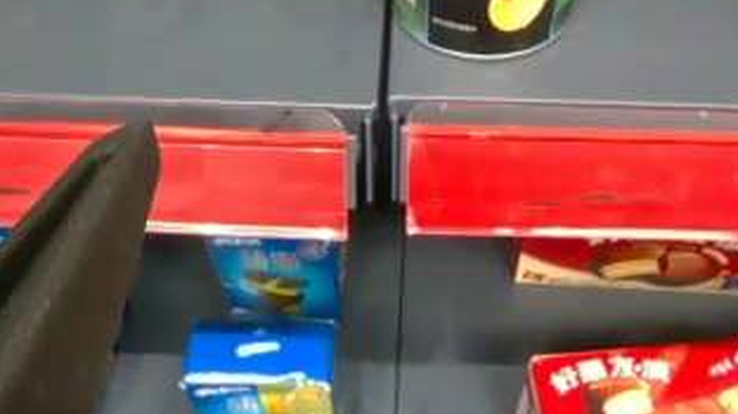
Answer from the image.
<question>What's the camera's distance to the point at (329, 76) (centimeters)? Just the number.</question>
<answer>28.2</answer>
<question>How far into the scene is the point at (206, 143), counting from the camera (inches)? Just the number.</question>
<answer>10.7</answer>
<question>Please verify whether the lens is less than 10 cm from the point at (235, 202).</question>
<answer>Nope</answer>
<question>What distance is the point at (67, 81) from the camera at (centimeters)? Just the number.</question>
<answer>28.0</answer>
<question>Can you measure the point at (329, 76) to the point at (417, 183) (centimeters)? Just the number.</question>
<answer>5.0</answer>
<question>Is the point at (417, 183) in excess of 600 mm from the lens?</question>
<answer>Nope</answer>
